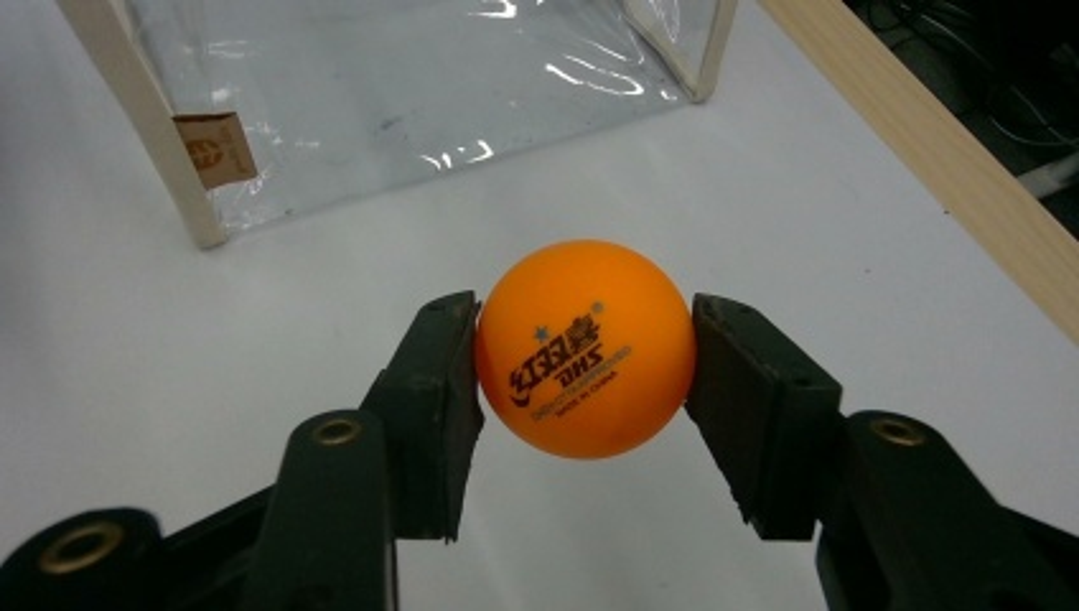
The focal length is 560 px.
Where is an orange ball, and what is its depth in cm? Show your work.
Position in the image: (586, 347)
Endpoints: (477, 348), (693, 348)
Span in pixels = 693 − 477 = 216 px
Real span ≈ 3.4 cm
Distance from the camera = focal length × real span / span in pixels = 560 × 3.4 / 216 = 8.8 cm
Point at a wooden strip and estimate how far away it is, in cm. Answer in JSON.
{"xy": [978, 192], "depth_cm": 32.4}
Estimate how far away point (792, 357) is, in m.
0.07
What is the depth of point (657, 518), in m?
0.20
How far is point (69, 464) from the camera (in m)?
0.17
